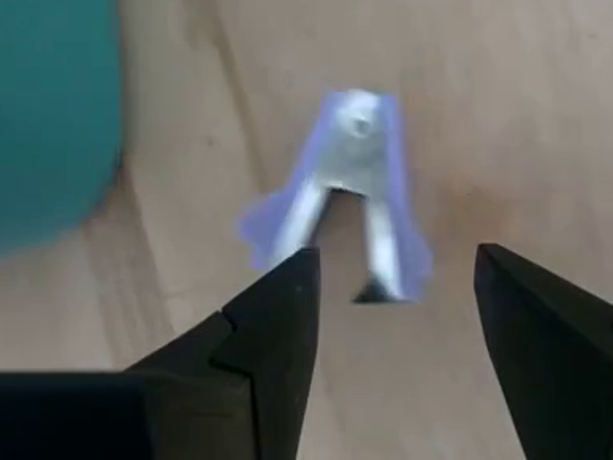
From the tips of the fingers, how far is it to the stapler remover seen at 352,184, in millimeters? Answer in JSON.
Answer: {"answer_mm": 31}
